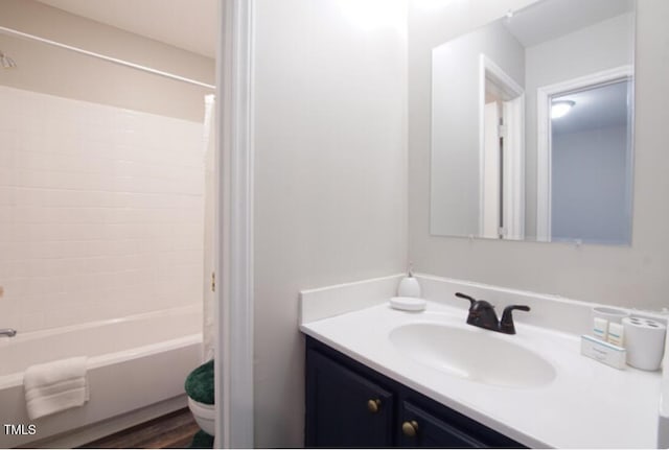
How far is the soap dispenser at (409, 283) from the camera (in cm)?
128.2
